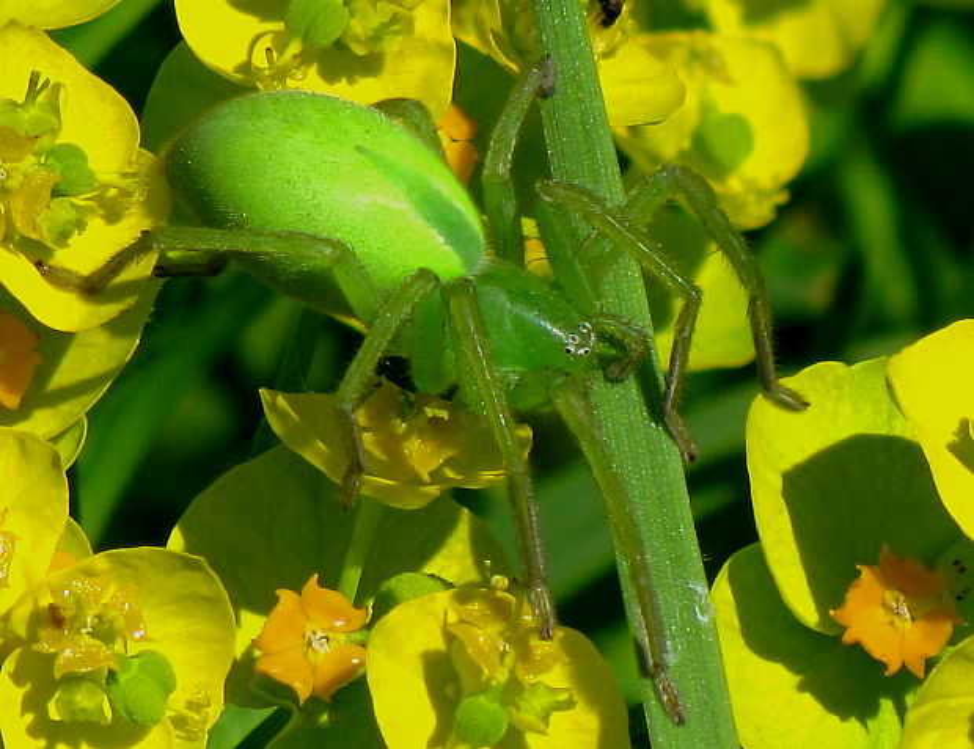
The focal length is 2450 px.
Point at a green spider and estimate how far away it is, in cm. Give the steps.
Location: (442, 277)
Endpoints: (190, 126), (693, 453)
Size in pixels = √((693 - 190)² + (453 - 126)²) = 600 px
Real size ≈ 1.8 cm
Distance = focal length × real size / size in pixels = 2450 × 1.8 / 600 = 7.3 cm
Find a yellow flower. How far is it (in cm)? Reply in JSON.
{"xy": [393, 443], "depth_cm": 7.1}
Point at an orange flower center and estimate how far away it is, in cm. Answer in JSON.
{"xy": [899, 613], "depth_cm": 7.0}
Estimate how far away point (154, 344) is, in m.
0.086
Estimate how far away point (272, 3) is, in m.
0.074
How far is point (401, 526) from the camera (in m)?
0.073
